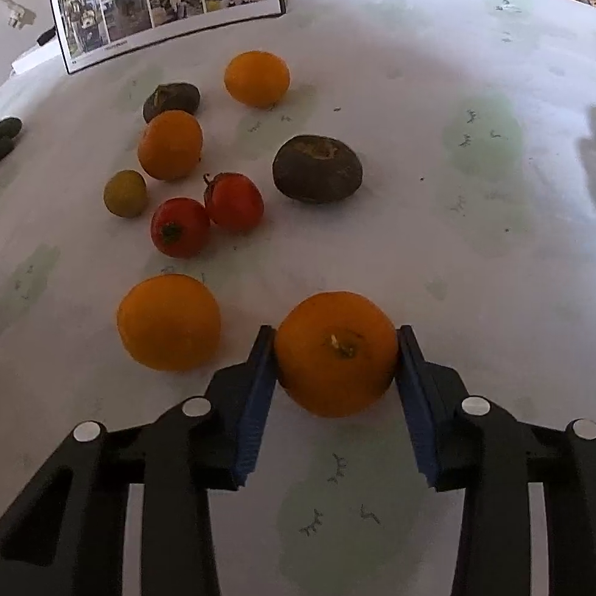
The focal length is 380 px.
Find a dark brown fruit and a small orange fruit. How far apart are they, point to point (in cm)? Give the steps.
Dark brown fruit: at (314, 169), depth ≈ 16.0 cm
Small orange fruit: at (335, 343), depth ≈ 10.0 cm
Offset in the image plane ≈ 6.0 cm
Depth offset = 16.0 - 10.0 = 6.0 cm
Straight-line distance = sqrt(offset in the image plane^2 + depth offset^2) = sqrt(6.0^2 + 6.0^2) = 8.5 cm
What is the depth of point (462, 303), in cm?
13.7
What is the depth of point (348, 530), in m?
0.097
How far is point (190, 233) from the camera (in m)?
0.154
